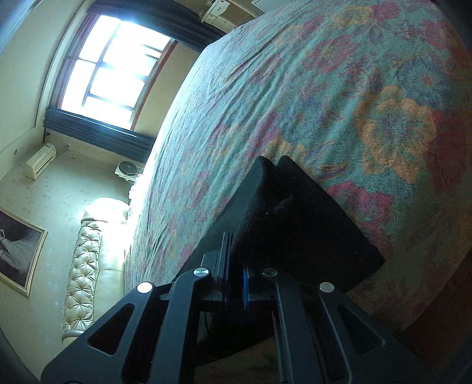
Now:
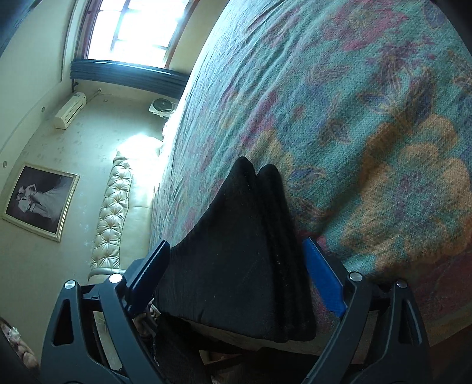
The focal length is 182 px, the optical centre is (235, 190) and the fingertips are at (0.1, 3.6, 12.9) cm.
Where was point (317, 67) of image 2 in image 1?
[306, 87]
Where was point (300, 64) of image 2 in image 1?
[291, 89]
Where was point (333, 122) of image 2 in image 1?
[328, 113]
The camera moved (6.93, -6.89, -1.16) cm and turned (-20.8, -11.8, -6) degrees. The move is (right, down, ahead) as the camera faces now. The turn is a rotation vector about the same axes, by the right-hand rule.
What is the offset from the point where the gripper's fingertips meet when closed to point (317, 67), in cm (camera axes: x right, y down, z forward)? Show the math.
Match in image 1: (306, 87)
Lens distortion: too large to triangulate
Estimated depth ≈ 13.1 cm
Right of the camera ≈ 7.9 cm
Down from the camera ≈ -11.8 cm
From the fingertips = (right, down, depth) - fingertips = (7.9, -11.8, 13.1) - (0.1, 3.6, 12.9) = (7.8, -15.4, 0.2) cm
Between the fingers? no
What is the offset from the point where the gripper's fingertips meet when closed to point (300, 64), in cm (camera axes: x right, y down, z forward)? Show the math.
Match in image 1: (291, 89)
Lens distortion: noticeable, but triangulation still works here
With the camera's turn undone = (291, 89) rotated by (20.8, 11.8, 6) degrees = (388, -36)
Parallax in y = -36 - 64 = -100 px
Pixels from centre = -36 - 190 = -226 px
Depth = (focal length × move down - pixels from centre × move ahead) / parallax = (182 × (-6.89) - (-226) × (-1.16)) / (-100) = (-1253.98 - 262.16) / (-100) = -1516.14 / (-100) = 15.2 cm
Right of the camera ≈ 6.9 cm
Down from the camera ≈ -13.7 cm
From the fingertips = (right, down, depth) - fingertips = (6.9, -13.7, 15.2) - (0.1, 3.6, 12.9) = (6.8, -17.3, 2.3) cm
Between the fingers? no
